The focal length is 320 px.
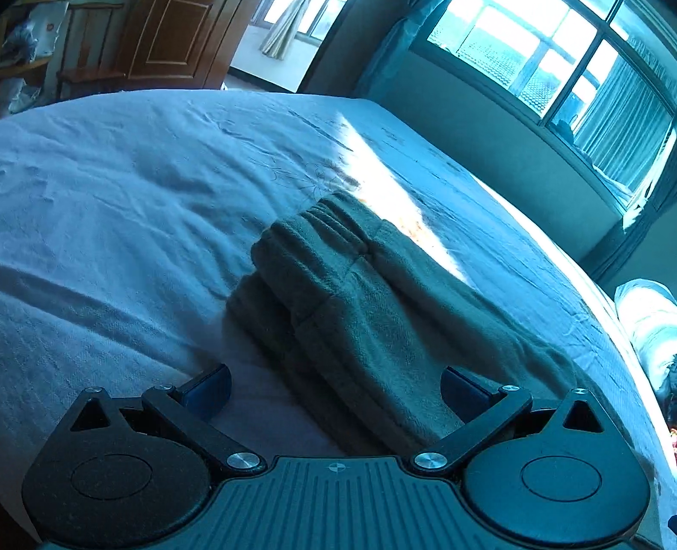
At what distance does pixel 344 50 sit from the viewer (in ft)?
4.672

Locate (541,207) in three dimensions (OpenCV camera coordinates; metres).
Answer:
(1.121, -0.392, 1.494)

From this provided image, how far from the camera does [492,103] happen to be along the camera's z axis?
4.450 ft

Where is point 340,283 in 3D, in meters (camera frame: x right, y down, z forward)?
(0.001, 0.004, 0.146)

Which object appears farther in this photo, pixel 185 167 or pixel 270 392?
pixel 185 167

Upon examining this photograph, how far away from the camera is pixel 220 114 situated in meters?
0.359

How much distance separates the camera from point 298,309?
135 mm

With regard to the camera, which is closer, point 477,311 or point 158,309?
point 158,309

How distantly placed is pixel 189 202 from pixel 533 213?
1793mm

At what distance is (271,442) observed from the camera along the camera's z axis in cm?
11.9

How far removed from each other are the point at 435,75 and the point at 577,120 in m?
1.151

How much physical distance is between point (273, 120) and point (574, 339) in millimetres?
581

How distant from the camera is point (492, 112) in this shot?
54.30 inches

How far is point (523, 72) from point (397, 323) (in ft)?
6.677

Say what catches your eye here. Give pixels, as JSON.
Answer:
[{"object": "window", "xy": [551, 60]}]

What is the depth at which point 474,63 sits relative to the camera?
146.9 centimetres

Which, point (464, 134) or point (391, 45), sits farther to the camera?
point (464, 134)

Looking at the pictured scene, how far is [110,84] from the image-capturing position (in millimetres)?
1116
